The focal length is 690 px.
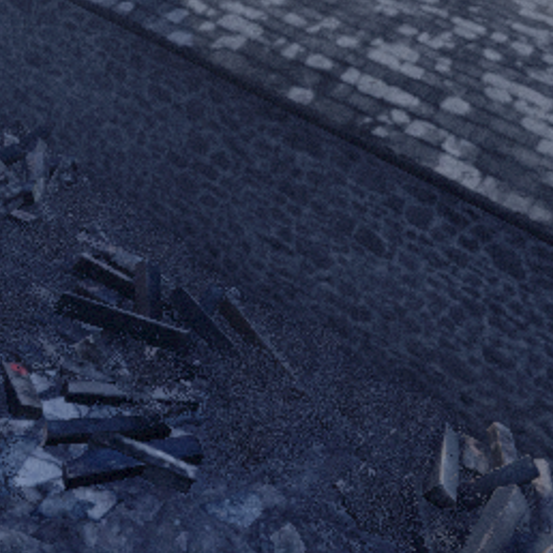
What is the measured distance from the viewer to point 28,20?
10.6 meters

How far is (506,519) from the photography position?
6555mm

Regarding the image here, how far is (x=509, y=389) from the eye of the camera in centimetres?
801

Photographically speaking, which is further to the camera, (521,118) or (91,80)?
(91,80)

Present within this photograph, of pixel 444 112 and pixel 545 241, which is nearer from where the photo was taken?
pixel 545 241

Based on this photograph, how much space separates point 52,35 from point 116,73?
146cm

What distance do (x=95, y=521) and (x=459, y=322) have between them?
4.48m

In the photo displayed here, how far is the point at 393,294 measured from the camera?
8.47 m

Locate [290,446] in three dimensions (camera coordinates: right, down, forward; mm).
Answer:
(159, 1547, 7013)

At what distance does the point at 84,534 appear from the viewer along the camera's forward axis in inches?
216

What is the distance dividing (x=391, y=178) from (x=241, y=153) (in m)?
2.16

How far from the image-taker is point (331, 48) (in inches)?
349

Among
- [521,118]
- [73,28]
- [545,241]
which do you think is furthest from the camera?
[73,28]

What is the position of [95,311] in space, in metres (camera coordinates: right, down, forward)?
(-1.86, 0.29, 7.45)

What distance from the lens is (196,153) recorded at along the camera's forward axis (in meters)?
9.51

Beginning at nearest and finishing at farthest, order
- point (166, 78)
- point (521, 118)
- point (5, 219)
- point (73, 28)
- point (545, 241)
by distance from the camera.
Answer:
point (545, 241), point (521, 118), point (5, 219), point (166, 78), point (73, 28)

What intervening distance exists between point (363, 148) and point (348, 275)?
1.63 metres

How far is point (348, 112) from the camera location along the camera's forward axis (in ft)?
27.0

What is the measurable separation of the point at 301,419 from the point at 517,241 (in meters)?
3.04

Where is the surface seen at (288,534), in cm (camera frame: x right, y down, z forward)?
(12, 200, 606)

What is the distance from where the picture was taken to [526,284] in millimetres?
7663

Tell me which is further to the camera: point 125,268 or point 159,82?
point 159,82

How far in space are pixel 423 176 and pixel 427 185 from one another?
9.0 inches
